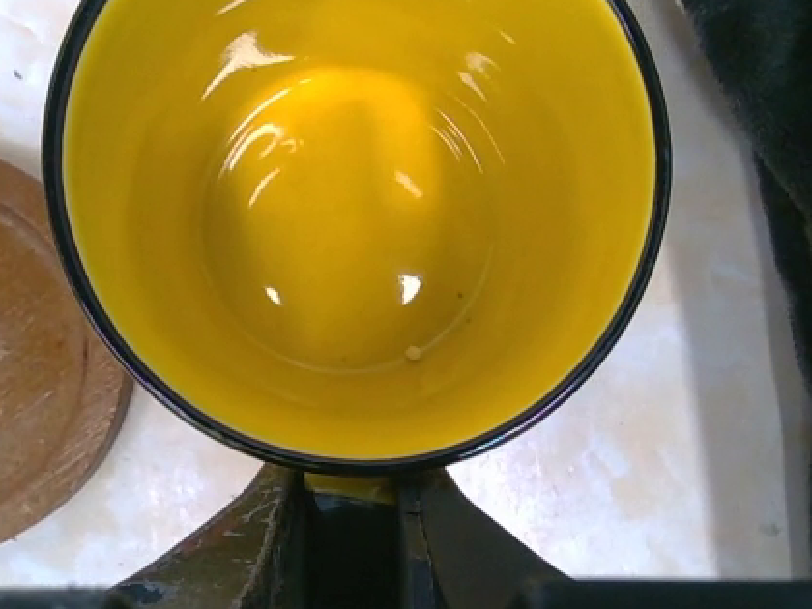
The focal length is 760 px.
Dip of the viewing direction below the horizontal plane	81 degrees
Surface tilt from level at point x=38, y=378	4 degrees
